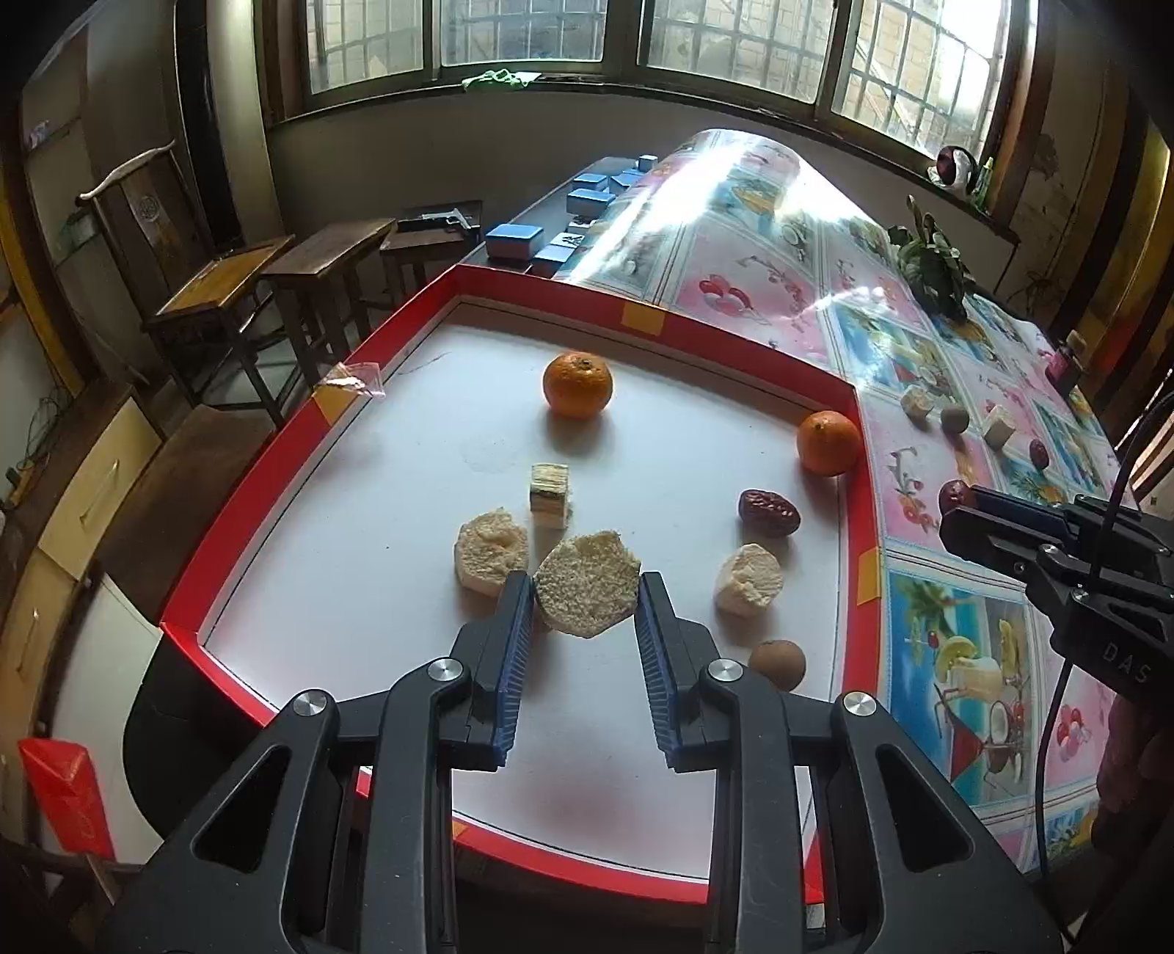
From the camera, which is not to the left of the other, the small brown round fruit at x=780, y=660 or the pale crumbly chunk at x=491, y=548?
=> the small brown round fruit
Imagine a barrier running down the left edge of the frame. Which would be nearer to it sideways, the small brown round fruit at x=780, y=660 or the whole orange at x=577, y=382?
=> the whole orange
